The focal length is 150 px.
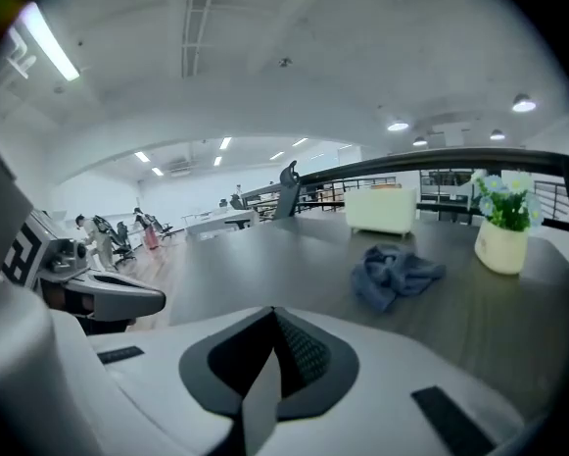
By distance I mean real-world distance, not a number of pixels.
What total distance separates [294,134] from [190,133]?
1.88 meters

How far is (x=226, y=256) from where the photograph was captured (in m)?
0.45

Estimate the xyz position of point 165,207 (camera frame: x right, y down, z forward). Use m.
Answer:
(-4.270, -0.779, 4.445)

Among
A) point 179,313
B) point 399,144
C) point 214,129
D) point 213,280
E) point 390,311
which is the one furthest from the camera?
point 399,144

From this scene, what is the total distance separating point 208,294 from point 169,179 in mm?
6089

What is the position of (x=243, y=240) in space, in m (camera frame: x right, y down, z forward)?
(-0.168, 0.052, 0.590)

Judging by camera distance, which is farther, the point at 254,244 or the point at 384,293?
the point at 254,244

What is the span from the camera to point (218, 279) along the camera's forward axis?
0.31 m

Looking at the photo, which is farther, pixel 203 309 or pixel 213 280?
pixel 213 280

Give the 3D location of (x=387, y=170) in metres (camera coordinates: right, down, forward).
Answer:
(0.475, -0.268, 0.591)

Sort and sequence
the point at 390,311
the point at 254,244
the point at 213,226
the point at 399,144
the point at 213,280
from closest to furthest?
the point at 390,311
the point at 213,280
the point at 254,244
the point at 213,226
the point at 399,144

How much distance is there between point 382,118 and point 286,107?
2.70 m

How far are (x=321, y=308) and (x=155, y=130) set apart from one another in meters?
2.82

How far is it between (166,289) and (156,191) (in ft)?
15.48

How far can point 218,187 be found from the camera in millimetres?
5151

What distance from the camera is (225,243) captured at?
59.1 centimetres

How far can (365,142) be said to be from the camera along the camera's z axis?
3.58 meters

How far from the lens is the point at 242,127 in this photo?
7.179 ft

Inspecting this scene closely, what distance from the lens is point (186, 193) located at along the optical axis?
4.73m

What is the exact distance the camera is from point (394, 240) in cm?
34.6

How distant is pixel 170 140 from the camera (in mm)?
1685

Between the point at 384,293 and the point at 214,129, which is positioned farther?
the point at 214,129

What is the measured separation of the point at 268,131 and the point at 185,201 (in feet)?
13.53
